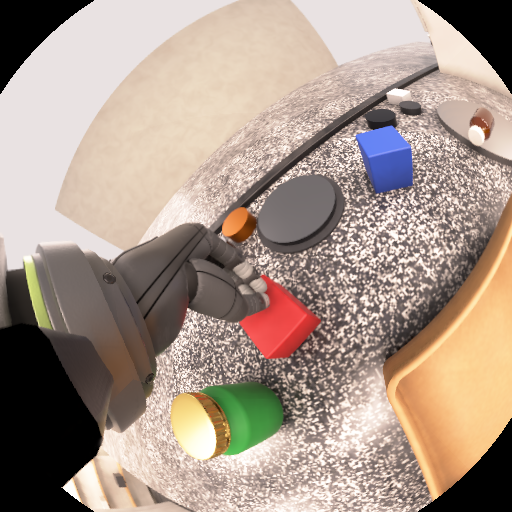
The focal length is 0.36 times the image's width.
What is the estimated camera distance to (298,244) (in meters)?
0.21

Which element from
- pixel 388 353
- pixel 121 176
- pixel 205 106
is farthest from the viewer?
pixel 121 176

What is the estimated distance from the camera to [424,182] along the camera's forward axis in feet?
0.43

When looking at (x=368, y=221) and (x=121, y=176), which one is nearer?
(x=368, y=221)

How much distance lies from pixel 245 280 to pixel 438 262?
6.96 inches

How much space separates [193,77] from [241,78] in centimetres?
114.9

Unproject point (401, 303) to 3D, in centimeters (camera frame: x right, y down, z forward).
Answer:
(12.3, 4.0, 11.6)

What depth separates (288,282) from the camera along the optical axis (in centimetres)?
19.7

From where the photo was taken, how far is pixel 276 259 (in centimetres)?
22.1

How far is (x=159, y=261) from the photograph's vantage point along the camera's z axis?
0.201 ft

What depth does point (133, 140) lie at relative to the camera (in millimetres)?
3068

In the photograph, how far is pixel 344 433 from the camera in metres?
0.09

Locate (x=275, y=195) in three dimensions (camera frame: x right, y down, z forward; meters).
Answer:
(0.029, -0.089, 0.257)

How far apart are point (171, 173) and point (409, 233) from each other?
198.16 inches

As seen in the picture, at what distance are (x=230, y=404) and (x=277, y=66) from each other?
565.0cm

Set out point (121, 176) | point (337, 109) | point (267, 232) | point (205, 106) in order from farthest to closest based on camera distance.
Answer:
point (121, 176), point (205, 106), point (337, 109), point (267, 232)

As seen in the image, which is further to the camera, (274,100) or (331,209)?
(274,100)

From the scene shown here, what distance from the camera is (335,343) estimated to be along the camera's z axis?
13.8 cm

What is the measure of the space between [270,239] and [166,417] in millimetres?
355

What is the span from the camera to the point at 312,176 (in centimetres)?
22.8

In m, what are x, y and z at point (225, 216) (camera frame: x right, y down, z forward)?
(-0.054, -0.070, 0.317)

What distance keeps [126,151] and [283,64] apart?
4.56 meters

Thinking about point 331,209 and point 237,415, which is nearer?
point 237,415
